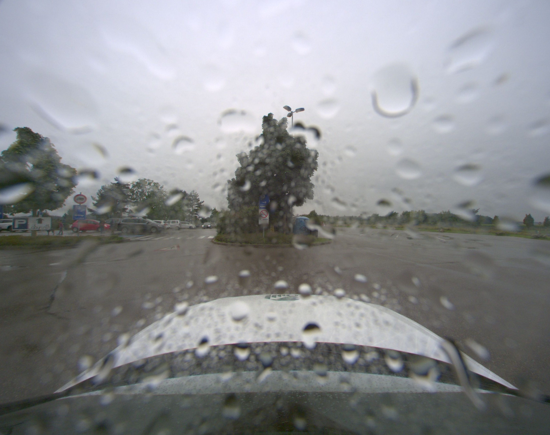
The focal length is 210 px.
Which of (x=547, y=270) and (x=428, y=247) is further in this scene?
(x=428, y=247)

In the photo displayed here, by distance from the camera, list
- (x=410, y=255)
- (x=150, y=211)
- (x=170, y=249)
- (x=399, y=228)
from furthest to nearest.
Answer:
(x=150, y=211) > (x=399, y=228) > (x=170, y=249) > (x=410, y=255)

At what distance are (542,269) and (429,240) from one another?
10.1 m

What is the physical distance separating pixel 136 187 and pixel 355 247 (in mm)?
69724

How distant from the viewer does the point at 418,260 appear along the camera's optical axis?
7389 millimetres

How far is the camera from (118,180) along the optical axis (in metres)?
53.8

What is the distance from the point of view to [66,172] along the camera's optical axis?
12.4 meters

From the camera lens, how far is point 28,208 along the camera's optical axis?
1134 cm

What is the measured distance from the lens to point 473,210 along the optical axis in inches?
2827

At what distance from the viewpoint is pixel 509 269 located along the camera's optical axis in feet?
20.1

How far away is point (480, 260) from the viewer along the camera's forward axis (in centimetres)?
764

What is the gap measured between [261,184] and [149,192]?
66.0 meters

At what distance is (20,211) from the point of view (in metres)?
11.8

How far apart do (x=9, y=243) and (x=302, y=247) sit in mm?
14934

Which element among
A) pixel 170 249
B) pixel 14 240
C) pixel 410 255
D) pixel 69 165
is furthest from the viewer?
pixel 69 165

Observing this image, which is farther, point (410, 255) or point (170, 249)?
point (170, 249)

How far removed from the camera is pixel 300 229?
16.5m

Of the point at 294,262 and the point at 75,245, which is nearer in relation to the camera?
the point at 294,262

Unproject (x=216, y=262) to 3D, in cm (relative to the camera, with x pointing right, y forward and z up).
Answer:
(-215, 713, -157)

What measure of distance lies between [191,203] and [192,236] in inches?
1994

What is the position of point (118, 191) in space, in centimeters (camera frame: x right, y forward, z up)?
(-4205, 5391, 642)

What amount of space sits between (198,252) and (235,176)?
14947 mm

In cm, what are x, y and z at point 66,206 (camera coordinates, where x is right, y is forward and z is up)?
(-1262, 1222, 57)
